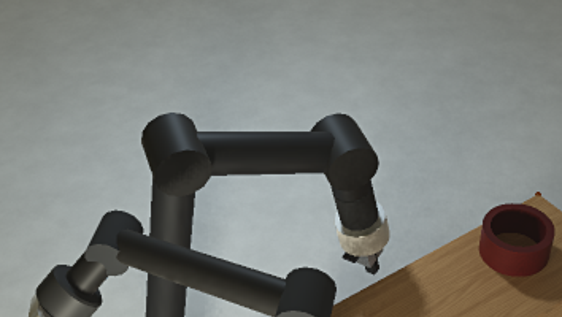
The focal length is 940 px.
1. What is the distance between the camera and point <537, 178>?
about 1.94 m
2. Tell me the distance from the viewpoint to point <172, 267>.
about 1.04 m
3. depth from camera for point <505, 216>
about 1.34 m
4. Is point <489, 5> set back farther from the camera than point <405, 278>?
yes
